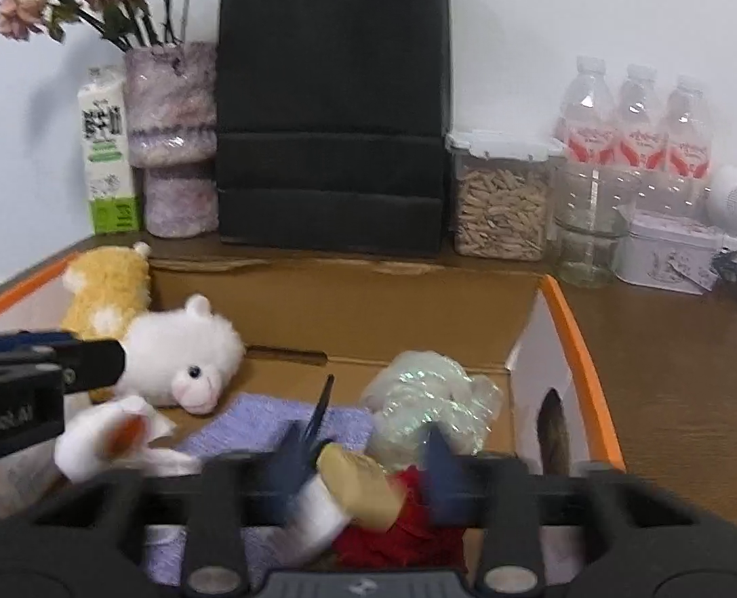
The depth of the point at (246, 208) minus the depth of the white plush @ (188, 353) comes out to 28.3 cm.
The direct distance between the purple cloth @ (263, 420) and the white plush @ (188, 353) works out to 5.6 cm.
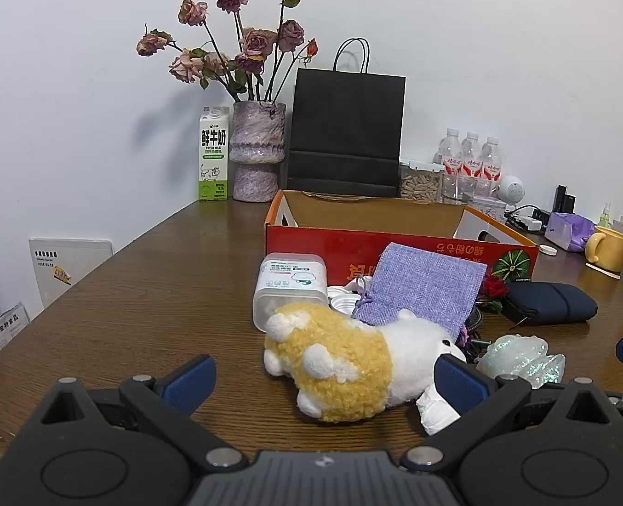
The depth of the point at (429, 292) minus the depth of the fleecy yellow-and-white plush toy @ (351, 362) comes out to 11.4 cm.
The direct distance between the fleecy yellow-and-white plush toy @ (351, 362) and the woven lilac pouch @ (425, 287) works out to 14.5 cm.
